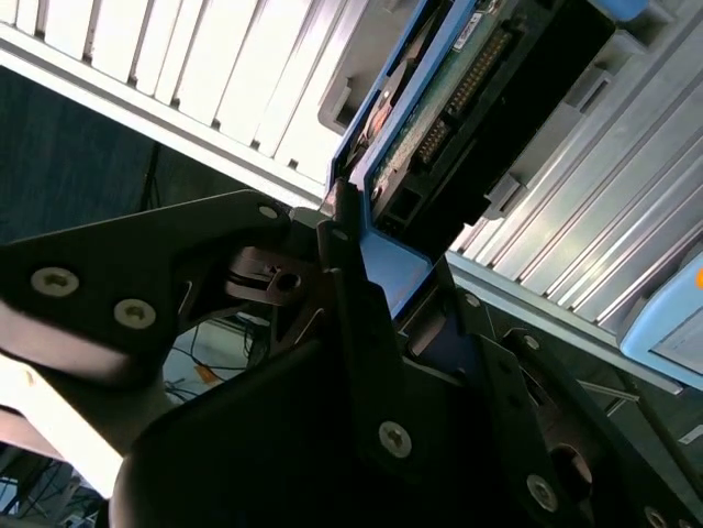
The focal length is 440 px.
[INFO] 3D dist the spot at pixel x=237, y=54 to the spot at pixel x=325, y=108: 0.087 metres.
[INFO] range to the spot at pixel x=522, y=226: 0.449 metres.
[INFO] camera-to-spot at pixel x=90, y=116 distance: 1.194 metres.
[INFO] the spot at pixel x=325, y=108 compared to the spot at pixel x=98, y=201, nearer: The spot at pixel x=325, y=108.
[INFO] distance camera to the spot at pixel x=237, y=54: 0.373 metres.
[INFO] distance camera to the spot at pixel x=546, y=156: 0.405 metres.
